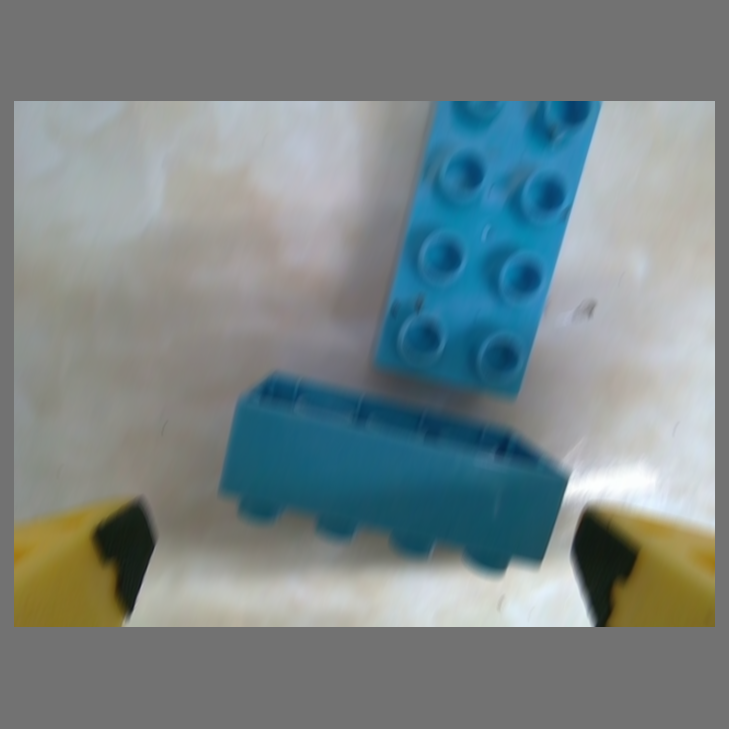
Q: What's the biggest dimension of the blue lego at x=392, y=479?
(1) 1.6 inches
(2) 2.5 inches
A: (2)
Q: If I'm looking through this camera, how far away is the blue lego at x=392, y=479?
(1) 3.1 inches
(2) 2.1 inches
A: (1)
